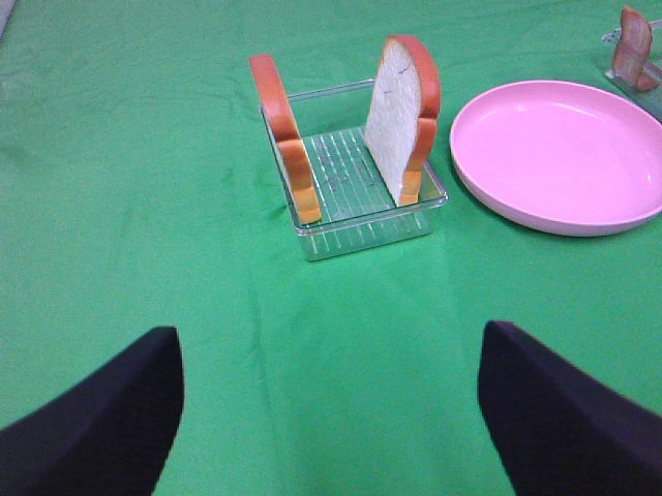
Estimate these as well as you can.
Tell me whether the jaws would still fall short of the bread slices once pushed 50 cm along their axis. Answer yes or no.
No
What lateral offset separates the bread slices from the gripper's fingertips? Use a full sentence.
The left/right displacement of the bread slices relative to the tool tip is 6.9 cm to the right.
